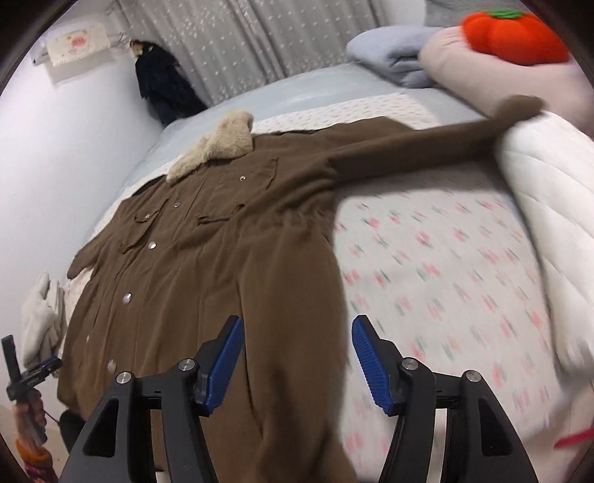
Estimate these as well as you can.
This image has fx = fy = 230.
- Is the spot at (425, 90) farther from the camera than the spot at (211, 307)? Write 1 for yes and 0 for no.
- 1
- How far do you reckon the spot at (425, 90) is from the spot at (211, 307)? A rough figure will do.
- 0.82m
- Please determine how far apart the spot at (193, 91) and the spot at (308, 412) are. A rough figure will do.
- 2.69m
